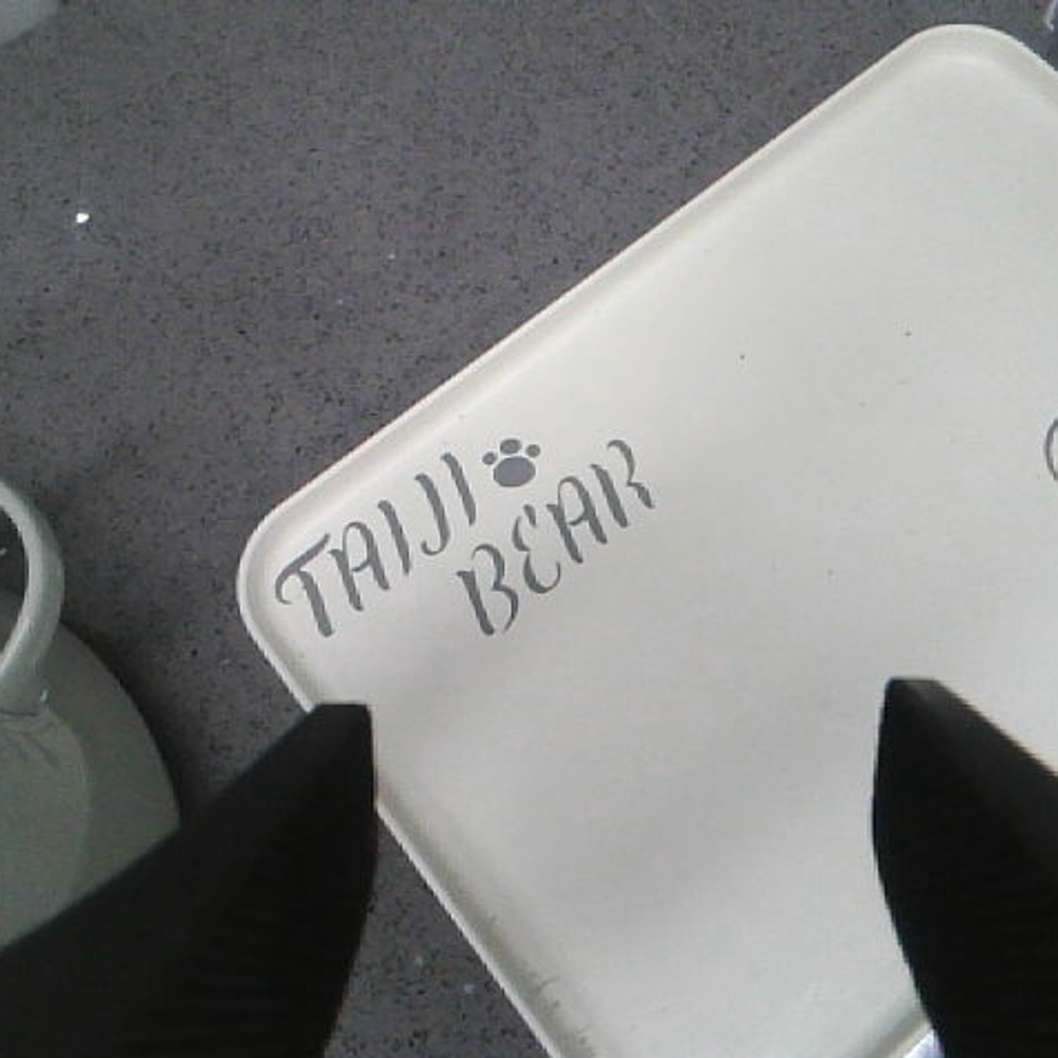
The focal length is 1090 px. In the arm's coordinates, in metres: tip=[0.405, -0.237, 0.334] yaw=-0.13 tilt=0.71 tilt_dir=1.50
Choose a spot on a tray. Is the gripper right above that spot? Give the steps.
Tray: at (952, 401)
Spot straight below the gripper: (639, 826)
Offset right in the image ~ 0.115 m
Offset up in the image ~ 0.151 m
Image right, in the arm's axes = (cos(yaw), sin(yaw)) = (cos(-0.13), sin(-0.13)) = (0.992, -0.130)
Image up, in the arm's axes = (-sin(yaw), cos(yaw)) = (0.130, 0.992)
Move = offset right * image right + offset up * image up = 0.115 * (0.992, -0.130) + 0.151 * (0.130, 0.992) = (0.134, 0.135) m
Target = tip + move = (0.405, -0.237) + (0.134, 0.135) = (0.539, -0.102) m
Distance to move = sqrt(0.134**2 + 0.135**2) = 0.190 m
Lined up (within 0.02 m)? 0.190 >= 0.02, so no
